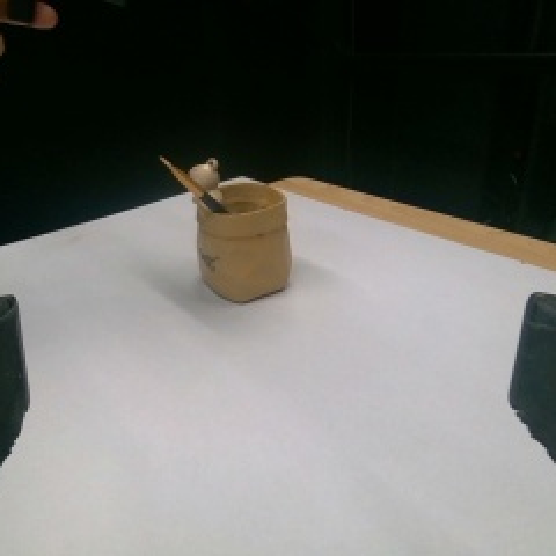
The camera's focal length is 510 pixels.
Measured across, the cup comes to 0.072 meters.
